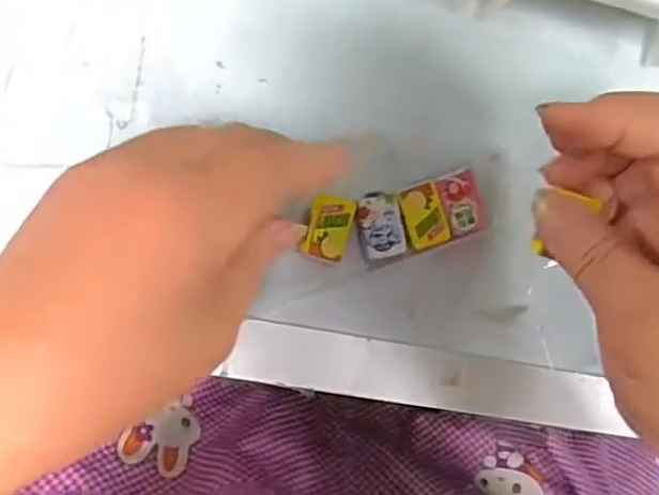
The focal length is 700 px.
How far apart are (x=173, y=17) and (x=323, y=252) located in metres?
0.110

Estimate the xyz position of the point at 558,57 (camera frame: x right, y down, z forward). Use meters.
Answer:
(0.102, -0.085, 0.310)

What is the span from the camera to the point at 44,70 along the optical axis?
10.75 inches

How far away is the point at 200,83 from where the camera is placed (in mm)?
281

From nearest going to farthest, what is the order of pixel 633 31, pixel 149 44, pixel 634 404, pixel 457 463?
pixel 634 404 → pixel 149 44 → pixel 633 31 → pixel 457 463

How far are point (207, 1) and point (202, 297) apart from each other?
137mm

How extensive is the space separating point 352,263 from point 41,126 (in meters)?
0.132

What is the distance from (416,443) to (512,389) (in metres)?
0.108

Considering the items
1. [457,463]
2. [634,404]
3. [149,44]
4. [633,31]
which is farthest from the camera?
[457,463]

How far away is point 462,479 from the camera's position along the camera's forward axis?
1.219ft

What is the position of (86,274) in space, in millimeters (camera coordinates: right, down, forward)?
(-68, 8, 201)

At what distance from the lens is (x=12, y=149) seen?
0.890 feet

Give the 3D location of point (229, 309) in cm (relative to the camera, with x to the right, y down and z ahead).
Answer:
(-3.0, 1.9, 21.5)

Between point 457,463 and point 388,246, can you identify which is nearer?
point 388,246

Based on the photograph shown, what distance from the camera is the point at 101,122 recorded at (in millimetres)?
275

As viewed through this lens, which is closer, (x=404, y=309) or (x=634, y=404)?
(x=634, y=404)

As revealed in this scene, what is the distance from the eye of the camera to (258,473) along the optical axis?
0.338m

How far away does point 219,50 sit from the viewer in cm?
28.3

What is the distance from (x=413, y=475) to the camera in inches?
14.47

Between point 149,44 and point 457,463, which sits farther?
point 457,463

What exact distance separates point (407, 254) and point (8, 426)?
0.524ft

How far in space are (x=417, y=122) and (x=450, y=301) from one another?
0.257 feet

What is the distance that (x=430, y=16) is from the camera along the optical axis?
0.986ft
